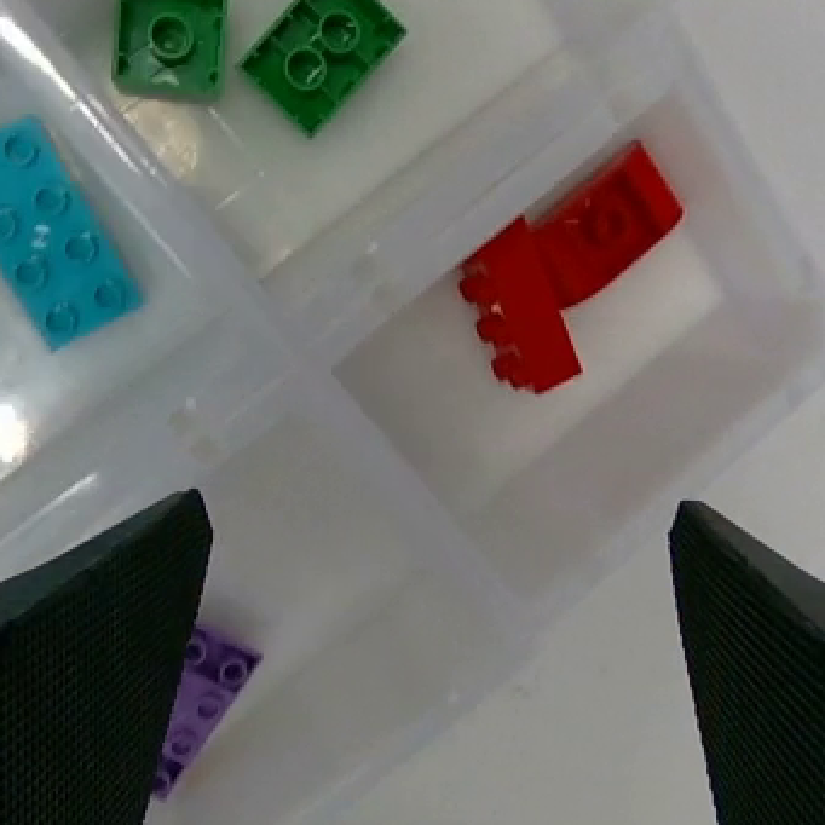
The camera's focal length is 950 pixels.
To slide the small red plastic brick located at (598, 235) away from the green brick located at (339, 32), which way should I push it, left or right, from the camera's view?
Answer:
right
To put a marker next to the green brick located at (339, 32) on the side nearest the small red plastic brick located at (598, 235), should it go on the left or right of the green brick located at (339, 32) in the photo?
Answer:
right
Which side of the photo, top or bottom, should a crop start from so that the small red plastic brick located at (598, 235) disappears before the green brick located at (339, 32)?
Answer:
bottom
